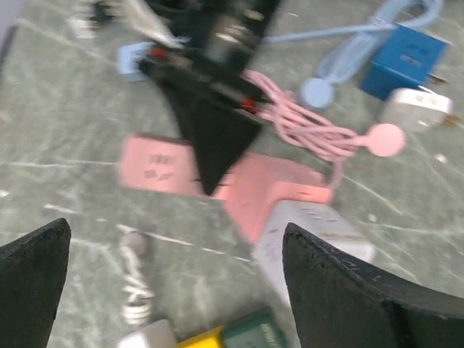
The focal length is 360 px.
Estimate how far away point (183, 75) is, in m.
0.246
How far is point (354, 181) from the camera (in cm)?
42.1
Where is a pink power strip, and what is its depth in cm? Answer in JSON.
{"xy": [267, 180], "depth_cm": 28.1}
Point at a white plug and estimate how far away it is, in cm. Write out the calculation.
Position in the image: (417, 110)
Endpoints: (386, 101), (445, 119)
Span in the image = √((445 - 386)² + (119 - 101)²) = 62 px
Actual span ≈ 6.2 cm
Distance = focal length · actual span / span in the image = 360 · 6.2 / 62 = 36.0 cm
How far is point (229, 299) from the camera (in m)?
0.415
